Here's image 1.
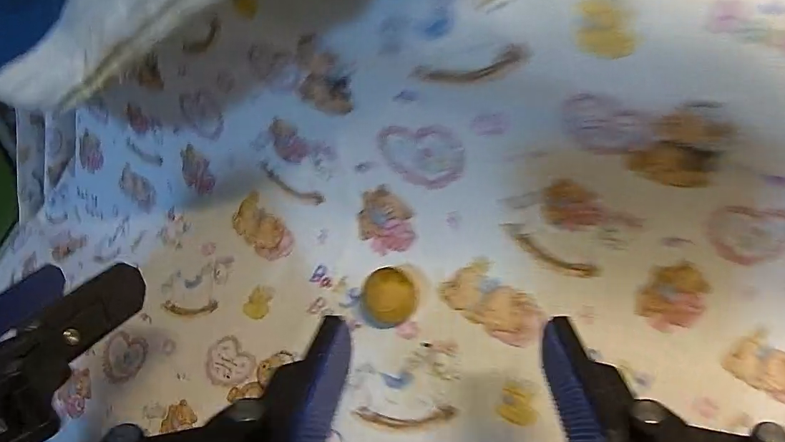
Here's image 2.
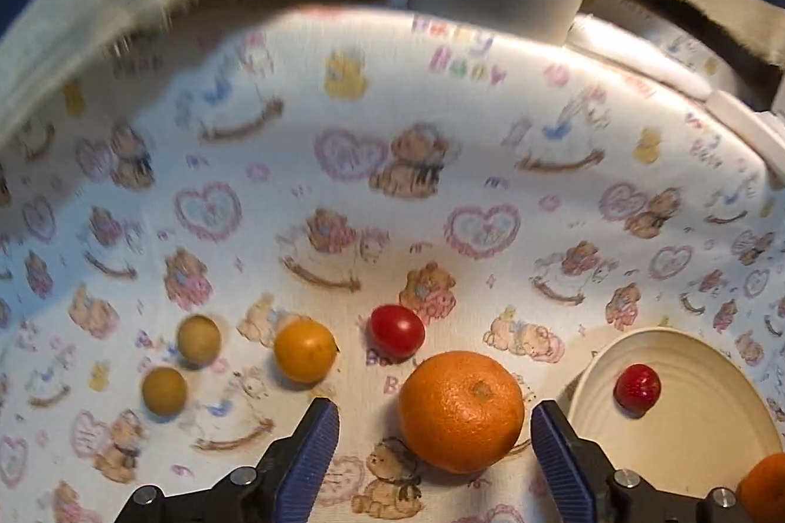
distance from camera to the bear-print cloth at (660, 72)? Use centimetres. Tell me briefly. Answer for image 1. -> Approximately 10.5 cm.
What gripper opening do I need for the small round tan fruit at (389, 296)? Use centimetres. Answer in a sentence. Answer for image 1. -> My estimate is 2.5 cm.
